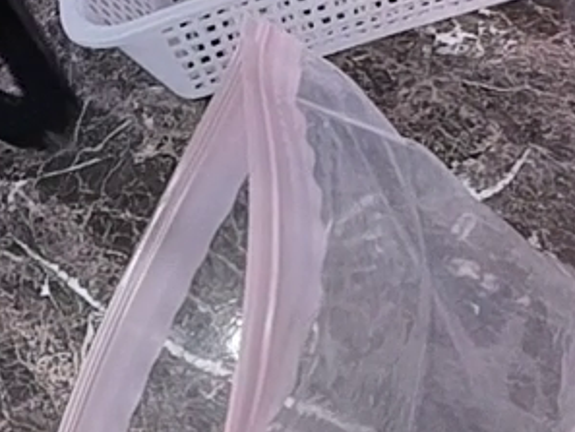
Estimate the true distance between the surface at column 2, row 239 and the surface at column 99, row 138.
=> roughly 0.093 meters
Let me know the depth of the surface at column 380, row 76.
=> The depth is 0.406 meters.
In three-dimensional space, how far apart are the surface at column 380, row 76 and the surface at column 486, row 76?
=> Approximately 0.067 meters.
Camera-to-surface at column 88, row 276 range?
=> 0.374 meters.
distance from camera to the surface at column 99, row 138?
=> I'd estimate 0.427 meters.
